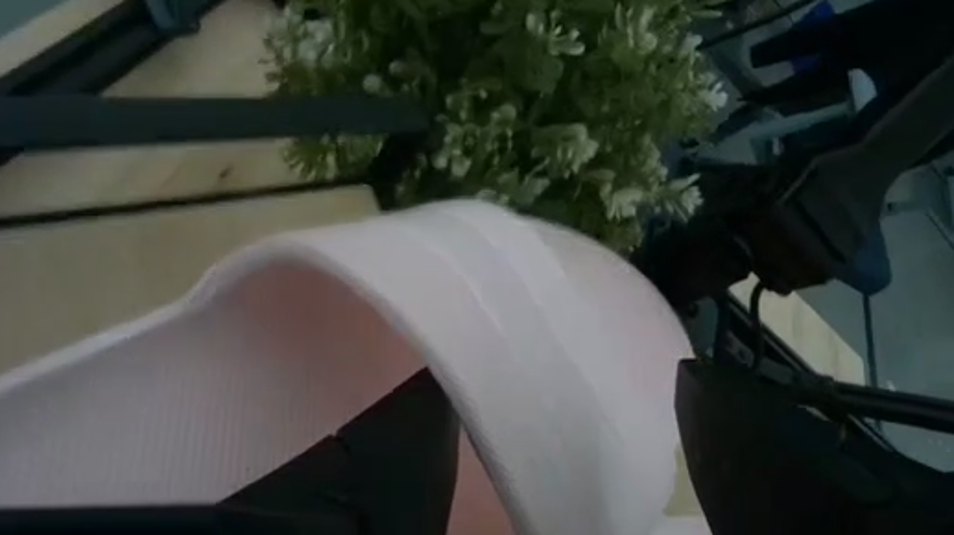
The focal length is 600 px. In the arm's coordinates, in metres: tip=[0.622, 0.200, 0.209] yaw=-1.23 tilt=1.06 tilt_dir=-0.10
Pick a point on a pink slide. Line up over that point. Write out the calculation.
Pink slide: pixel (152, 417)
Going straight down, the gripper lands at: (564, 394)
Error right in the image ≈ -0.060 m
Error up in the image ≈ -0.004 m
Image right, in the arm's axes = (cos(yaw), sin(yaw)) = (cos(-1.23), sin(-1.23)) = (0.334, -0.942)
Image up, in the arm's axes = (-sin(yaw), cos(yaw)) = (0.942, 0.334)
Move = error right × image right + error up × image up = -0.060 × (0.334, -0.942) + (-0.004) × (0.942, 0.334) = (-0.024, 0.055) m
Target = tip + move = (0.622, 0.200) + (-0.024, 0.055) = (0.598, 0.255) m
Distance to move = √((-0.024)² + 0.055²) = 0.060 m
Lined up before the move (within 0.02 m)? 0.060 ≥ 0.02, so no
